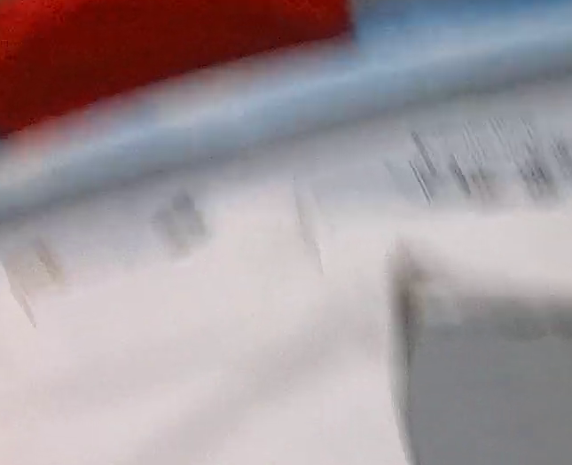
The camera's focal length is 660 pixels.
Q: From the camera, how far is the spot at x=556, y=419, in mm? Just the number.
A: 348
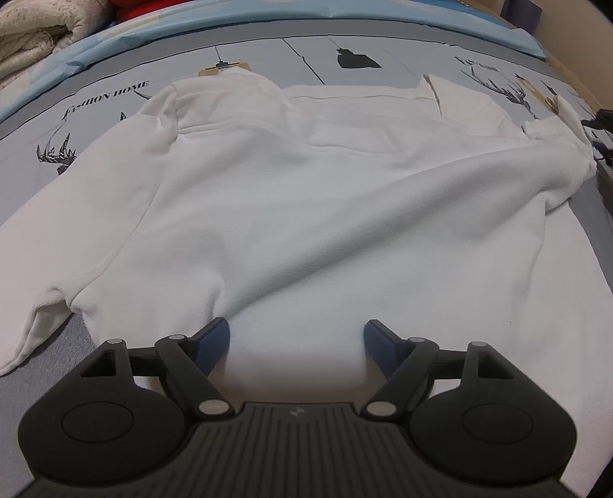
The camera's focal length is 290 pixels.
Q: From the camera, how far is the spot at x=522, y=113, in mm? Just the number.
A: 315
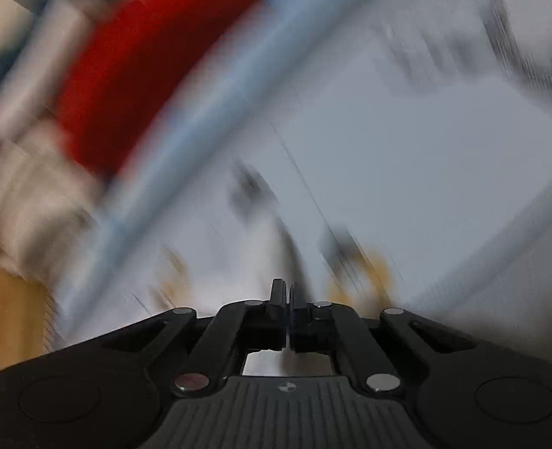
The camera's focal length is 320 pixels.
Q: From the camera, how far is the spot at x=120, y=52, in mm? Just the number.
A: 548
